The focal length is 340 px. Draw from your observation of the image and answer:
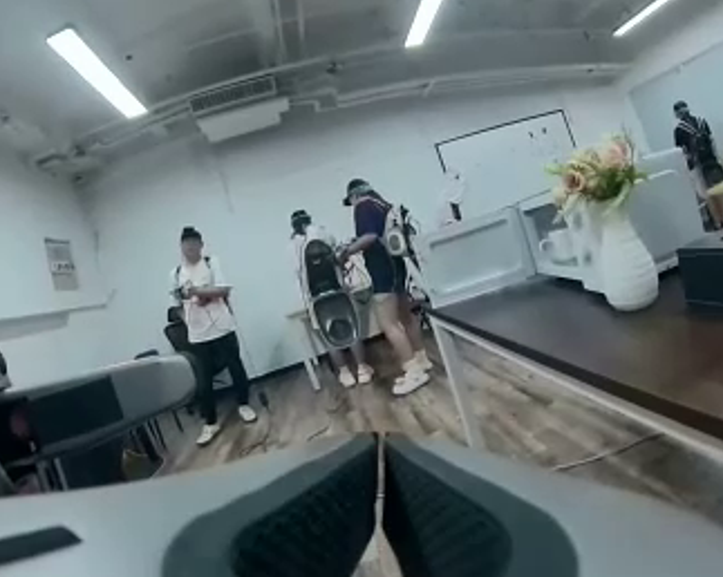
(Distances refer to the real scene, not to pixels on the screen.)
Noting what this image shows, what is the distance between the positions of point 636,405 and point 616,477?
3.343 ft

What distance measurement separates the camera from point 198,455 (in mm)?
2366

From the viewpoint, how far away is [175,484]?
7.3 centimetres

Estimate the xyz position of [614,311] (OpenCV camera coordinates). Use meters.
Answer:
(0.459, 0.048, 0.526)

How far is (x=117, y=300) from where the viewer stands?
12.083 ft

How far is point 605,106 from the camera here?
4.052 metres

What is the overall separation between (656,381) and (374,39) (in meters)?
4.231

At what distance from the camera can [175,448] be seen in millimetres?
2571

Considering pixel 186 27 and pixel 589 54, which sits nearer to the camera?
pixel 186 27

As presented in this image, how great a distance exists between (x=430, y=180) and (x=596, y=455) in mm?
3497

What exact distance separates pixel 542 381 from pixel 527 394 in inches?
5.92

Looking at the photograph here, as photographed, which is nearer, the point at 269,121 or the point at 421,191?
the point at 269,121

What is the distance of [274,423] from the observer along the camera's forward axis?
8.573ft

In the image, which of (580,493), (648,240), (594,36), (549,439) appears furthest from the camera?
(594,36)

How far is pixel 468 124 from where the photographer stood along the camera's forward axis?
3.955 metres

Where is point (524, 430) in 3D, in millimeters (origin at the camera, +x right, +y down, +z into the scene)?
(780, 698, 1474)

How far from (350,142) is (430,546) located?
420.1 cm

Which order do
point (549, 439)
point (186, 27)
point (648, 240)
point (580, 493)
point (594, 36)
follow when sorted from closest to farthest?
point (580, 493) → point (648, 240) → point (549, 439) → point (186, 27) → point (594, 36)

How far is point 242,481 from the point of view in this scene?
7.8cm

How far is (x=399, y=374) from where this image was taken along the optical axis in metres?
2.828

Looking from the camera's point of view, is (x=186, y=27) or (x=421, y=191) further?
(x=421, y=191)

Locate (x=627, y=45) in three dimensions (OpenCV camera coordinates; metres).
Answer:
(4.044, -3.686, 3.552)

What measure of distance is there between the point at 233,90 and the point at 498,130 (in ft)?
8.328
